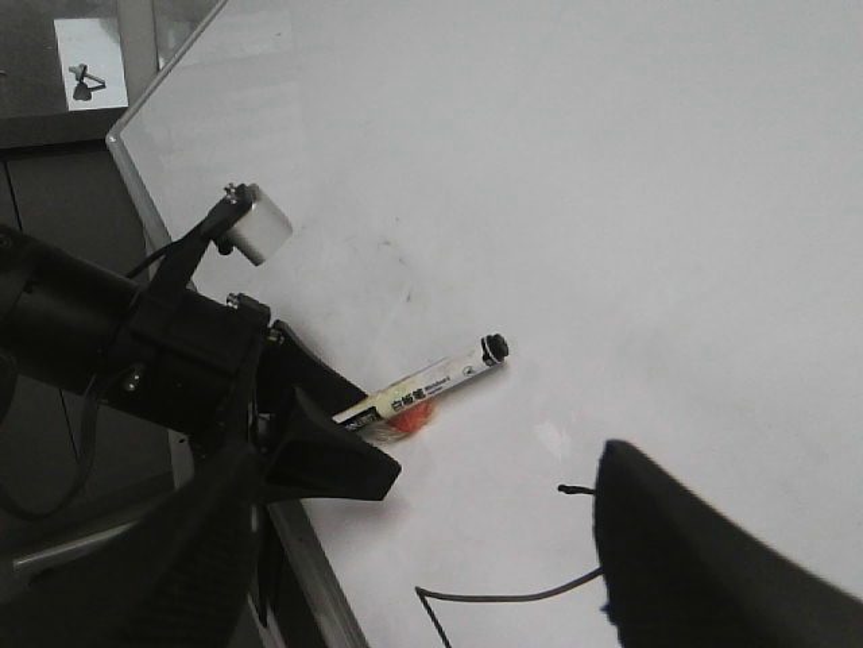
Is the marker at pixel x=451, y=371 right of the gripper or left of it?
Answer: right
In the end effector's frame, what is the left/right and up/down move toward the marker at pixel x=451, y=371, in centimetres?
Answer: right by 1.0 centimetres, down by 8.4 centimetres
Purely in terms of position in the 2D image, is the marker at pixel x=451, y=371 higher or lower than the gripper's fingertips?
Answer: higher
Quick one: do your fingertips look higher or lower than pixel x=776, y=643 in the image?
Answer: higher
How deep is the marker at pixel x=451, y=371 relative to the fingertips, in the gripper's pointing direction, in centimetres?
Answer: 21.9 centimetres
